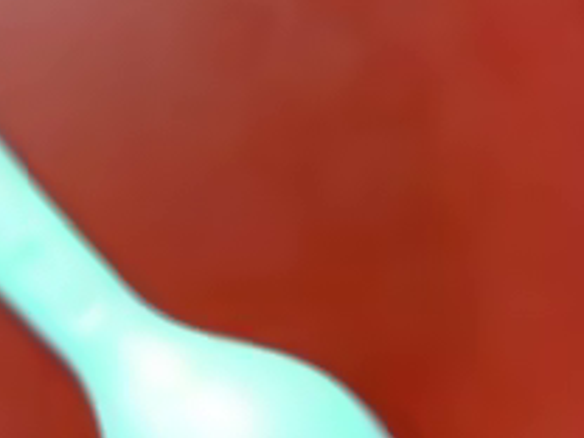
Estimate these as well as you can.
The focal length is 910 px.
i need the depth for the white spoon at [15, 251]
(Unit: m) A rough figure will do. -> 0.12 metres
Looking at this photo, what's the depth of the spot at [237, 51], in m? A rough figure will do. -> 0.13 metres
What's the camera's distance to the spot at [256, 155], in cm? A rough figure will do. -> 13 centimetres
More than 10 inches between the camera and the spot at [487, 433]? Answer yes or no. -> no
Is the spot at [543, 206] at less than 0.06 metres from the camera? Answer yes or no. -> no
